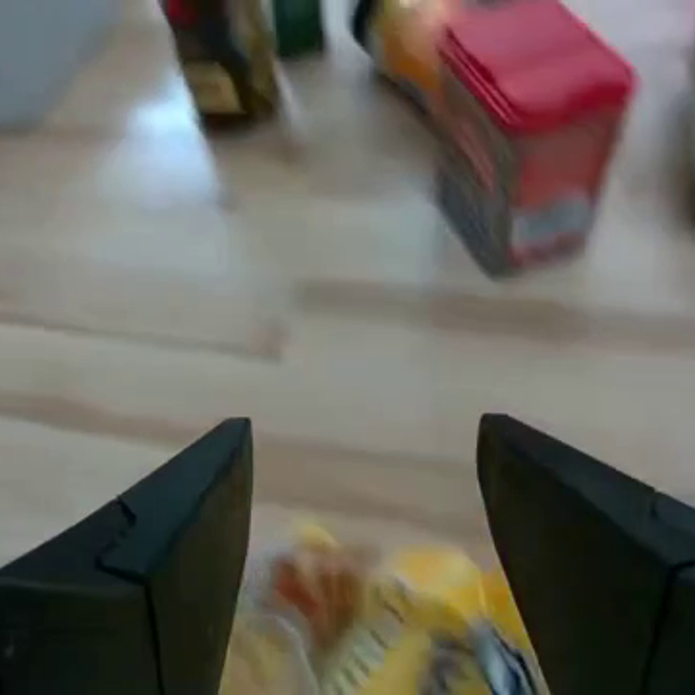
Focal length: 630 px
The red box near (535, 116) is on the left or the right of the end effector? Right
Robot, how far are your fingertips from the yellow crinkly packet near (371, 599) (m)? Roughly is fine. Approx. 0.06 m
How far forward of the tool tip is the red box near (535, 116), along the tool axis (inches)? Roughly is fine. Approx. 4 in
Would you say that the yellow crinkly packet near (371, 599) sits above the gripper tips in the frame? No
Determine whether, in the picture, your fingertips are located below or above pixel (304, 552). Above
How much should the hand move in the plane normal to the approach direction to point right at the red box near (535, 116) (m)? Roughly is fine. Right by 0.06 m, up by 0.05 m
